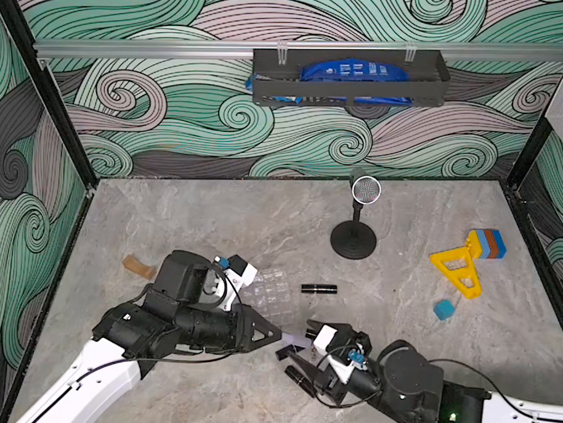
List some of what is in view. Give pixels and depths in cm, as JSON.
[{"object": "multicolour stacked toy blocks", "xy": [491, 244], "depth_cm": 107.0}, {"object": "black wire shelf basket", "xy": [287, 78], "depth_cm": 95.9}, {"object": "black microphone stand", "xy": [353, 239], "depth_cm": 109.2}, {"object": "blue object in basket", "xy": [333, 71], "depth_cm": 94.5}, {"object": "yellow triangle toy block", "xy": [459, 264], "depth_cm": 106.5}, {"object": "teal cube block", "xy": [444, 310], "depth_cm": 97.2}]
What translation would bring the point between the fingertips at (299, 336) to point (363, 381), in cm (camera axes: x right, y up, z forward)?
8.5, -3.9, -8.4
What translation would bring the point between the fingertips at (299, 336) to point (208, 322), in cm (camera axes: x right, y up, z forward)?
-13.1, 4.0, -7.1
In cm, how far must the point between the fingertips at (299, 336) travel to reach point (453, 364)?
22.9
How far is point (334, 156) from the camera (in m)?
1.233
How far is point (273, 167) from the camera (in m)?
1.252
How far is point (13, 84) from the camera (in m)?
0.942
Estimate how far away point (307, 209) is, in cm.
117.5
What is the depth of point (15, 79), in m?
0.945
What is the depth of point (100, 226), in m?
1.130
